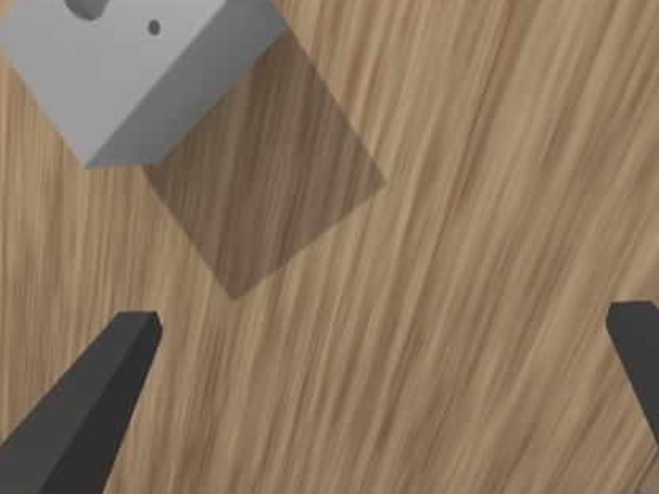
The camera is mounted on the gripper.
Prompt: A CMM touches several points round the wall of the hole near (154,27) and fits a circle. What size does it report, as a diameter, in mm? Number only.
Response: 4

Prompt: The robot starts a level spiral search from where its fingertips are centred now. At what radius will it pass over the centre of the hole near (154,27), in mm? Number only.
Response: 102

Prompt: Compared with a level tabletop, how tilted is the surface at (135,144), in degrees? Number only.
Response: 90

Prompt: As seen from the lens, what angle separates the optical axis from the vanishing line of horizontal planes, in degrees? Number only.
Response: 63

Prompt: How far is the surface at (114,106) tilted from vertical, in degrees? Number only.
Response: 90

